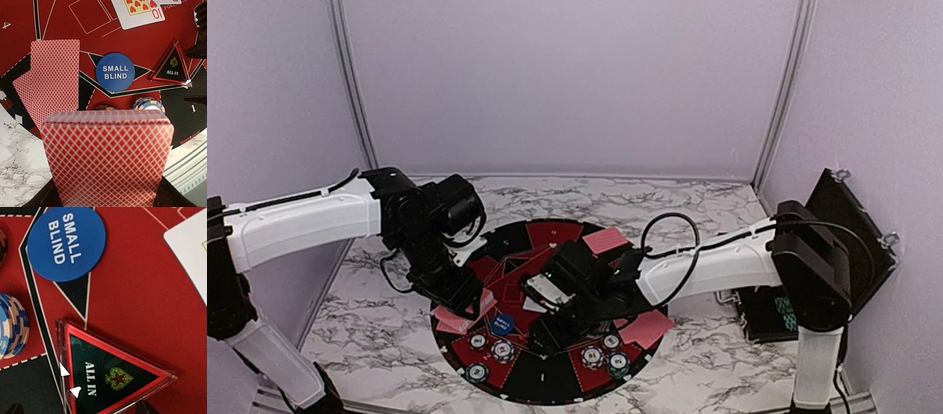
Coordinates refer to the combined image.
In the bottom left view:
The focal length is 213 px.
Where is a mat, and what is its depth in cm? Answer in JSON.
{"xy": [151, 302], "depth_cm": 10.5}
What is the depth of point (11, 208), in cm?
13.6
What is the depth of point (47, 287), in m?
0.124
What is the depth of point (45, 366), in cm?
12.2
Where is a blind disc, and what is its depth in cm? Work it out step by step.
Pixel: (66, 242)
Edge pixels: (36, 272), (96, 213)
Size in the image = sqrt((96 - 36)^2 + (272 - 213)^2) = 84 px
Actual size: about 4.9 cm
Distance from the camera = focal length * actual size / size in the image = 213 * 4.9 / 84 = 12.4 cm
